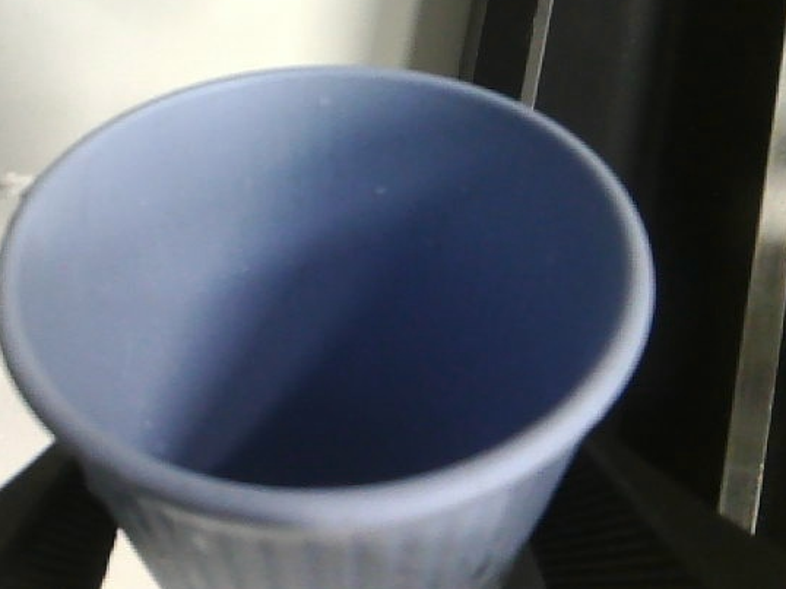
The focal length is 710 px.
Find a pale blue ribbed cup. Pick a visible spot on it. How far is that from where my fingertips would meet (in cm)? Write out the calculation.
Where the fingertips would meet: pixel (334, 461), depth ≈ 11.7 cm
Pale blue ribbed cup: pixel (322, 312), depth ≈ 14.6 cm
Ahead = object depth − fingertip depth = 14.6 − 11.7 = 2.9 cm
Right of the fingertips ≈ -0.2 cm
Down from the fingertips ≈ -2.3 cm
Straight-line distance = √(ahead² + right² + down²) = √(2.9² + (-0.2)² + (-2.3)²) = 3.7 cm
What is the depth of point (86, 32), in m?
0.382
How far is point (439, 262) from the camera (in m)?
0.130
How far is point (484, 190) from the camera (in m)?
0.117
